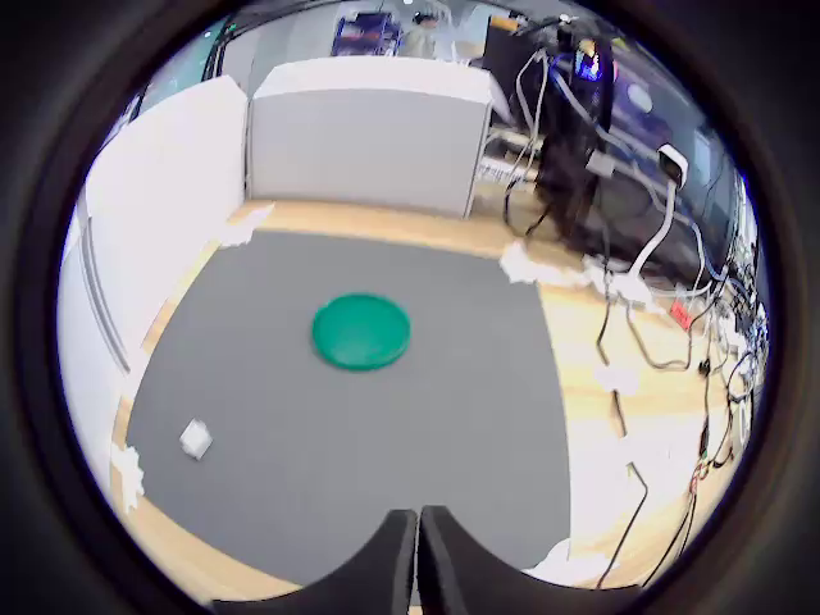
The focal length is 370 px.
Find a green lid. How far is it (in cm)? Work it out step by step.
Location: (363, 333)
Edges: (311, 331), (410, 331)
Span in pixels = 410 − 311 = 99 px
Physical span ≈ 8.6 cm
Depth = focal length × physical span / span in pixels = 370 × 8.6 / 99 = 32.1 cm
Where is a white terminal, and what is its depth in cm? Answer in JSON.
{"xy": [195, 438], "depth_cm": 19.7}
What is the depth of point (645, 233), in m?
0.43
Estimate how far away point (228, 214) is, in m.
0.45
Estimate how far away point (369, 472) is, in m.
0.23
